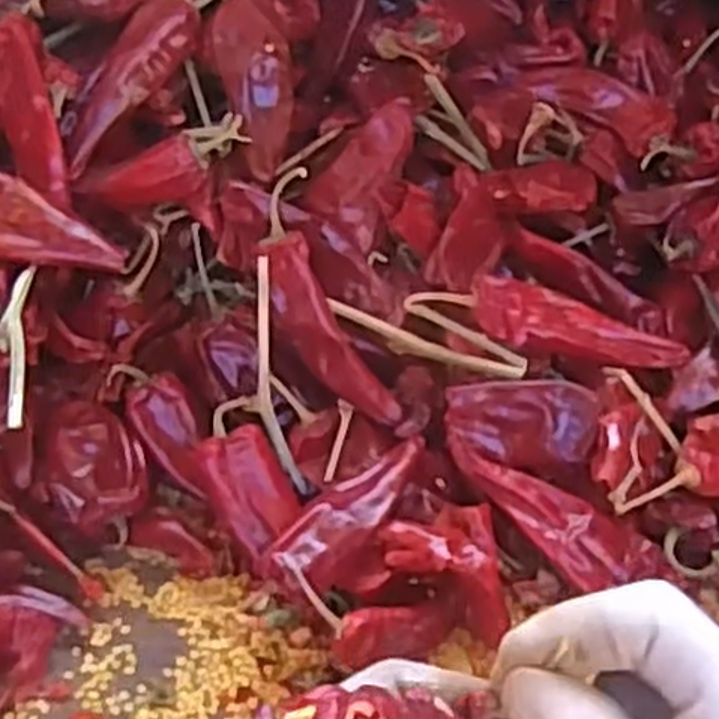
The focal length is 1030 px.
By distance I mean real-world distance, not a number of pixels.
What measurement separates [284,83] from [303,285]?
0.334ft

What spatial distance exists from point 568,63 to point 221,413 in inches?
10.07

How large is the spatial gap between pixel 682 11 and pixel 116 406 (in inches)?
14.51

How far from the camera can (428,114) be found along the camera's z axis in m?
0.51

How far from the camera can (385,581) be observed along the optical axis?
404mm

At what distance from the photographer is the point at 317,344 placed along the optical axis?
436mm

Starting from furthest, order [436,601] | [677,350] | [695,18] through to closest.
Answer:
1. [695,18]
2. [677,350]
3. [436,601]

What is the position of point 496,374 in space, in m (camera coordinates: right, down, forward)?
(0.057, 0.006, 0.428)

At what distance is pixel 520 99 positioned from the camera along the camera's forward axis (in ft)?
1.59

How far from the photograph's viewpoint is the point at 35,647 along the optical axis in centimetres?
40.0

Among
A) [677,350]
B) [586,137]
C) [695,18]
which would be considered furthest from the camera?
[695,18]

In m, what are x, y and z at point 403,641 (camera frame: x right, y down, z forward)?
(0.016, 0.106, 0.390)

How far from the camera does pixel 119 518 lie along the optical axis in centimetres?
42.9

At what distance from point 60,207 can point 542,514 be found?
0.24 m

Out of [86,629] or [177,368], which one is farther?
[177,368]

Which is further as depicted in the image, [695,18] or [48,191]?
[695,18]

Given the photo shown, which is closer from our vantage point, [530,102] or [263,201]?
[263,201]

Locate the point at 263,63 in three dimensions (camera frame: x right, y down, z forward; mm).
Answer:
(-43, -132, 457)

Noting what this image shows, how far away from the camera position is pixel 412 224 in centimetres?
43.9

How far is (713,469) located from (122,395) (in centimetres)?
24.9

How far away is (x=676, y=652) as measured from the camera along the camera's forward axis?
0.880 feet

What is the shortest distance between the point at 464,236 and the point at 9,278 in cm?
19.5

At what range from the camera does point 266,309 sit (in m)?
0.43
